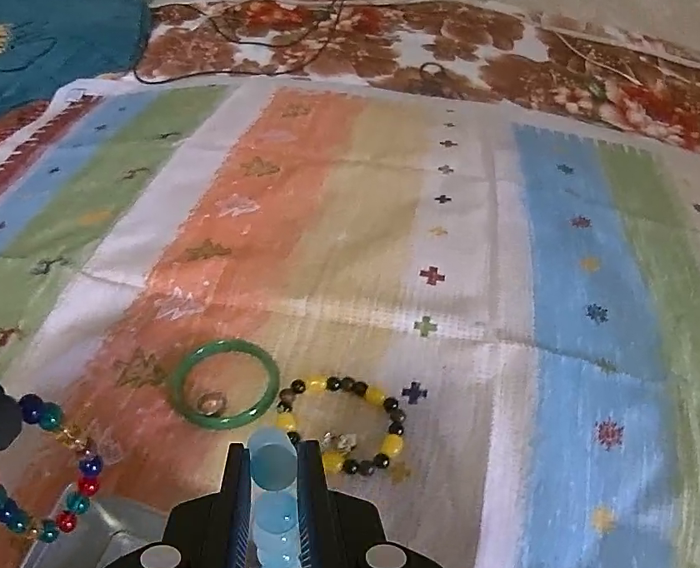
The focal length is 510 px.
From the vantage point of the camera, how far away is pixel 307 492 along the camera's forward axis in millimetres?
97

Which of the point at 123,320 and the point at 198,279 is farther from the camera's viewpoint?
the point at 198,279

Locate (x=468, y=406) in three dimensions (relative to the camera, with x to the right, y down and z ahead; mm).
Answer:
(78, 77, 319)

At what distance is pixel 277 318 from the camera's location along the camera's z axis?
1.236 ft

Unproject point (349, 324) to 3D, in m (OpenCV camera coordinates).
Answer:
(0.000, 0.029, 0.370)

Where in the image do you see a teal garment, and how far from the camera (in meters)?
(58,20), 0.778 meters

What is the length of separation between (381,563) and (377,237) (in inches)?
14.91

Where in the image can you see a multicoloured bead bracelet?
(50,470)

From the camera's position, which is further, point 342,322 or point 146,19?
point 146,19

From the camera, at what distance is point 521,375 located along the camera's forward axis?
336mm

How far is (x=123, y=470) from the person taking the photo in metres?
0.28

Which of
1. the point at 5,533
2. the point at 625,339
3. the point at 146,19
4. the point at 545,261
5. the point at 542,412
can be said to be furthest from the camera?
the point at 146,19

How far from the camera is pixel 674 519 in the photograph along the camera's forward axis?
25.8 cm

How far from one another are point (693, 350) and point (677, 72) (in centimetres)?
62.5

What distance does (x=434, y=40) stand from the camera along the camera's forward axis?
787 millimetres

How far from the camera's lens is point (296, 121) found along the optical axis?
60.3 centimetres

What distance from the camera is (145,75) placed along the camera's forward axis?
760mm

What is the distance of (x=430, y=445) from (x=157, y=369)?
0.639 feet

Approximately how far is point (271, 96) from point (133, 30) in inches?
16.06
